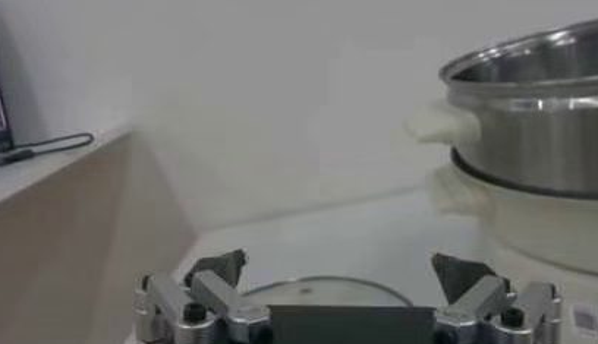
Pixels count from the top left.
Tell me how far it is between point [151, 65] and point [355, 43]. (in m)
The distance is about 0.327m.

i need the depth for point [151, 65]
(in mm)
775mm from the camera.

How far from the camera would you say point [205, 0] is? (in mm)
Around 735mm.

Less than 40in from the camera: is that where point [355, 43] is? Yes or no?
Yes

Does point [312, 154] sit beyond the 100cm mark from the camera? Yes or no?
No

